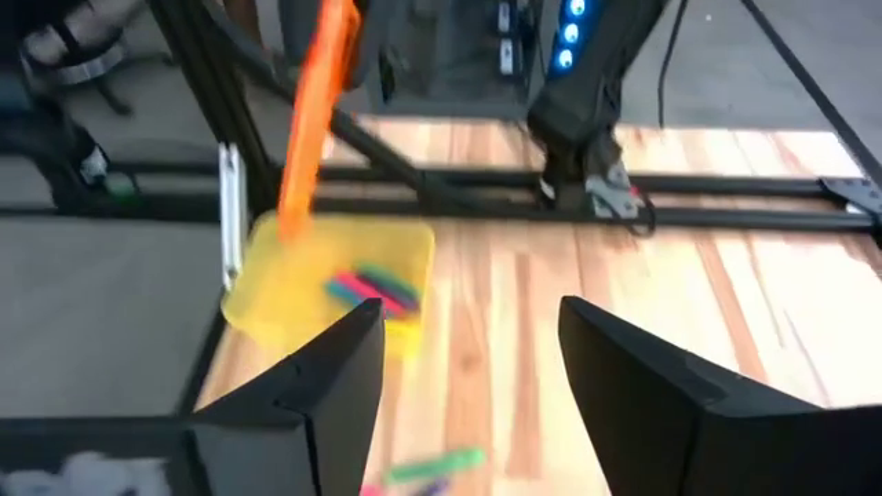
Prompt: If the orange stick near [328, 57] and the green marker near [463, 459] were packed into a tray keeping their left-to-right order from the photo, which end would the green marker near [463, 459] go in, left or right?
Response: right

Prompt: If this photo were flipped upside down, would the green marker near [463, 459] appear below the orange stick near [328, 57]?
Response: no

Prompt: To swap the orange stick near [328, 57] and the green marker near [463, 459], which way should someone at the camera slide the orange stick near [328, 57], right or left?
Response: right

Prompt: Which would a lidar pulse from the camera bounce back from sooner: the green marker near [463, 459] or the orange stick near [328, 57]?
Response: the orange stick

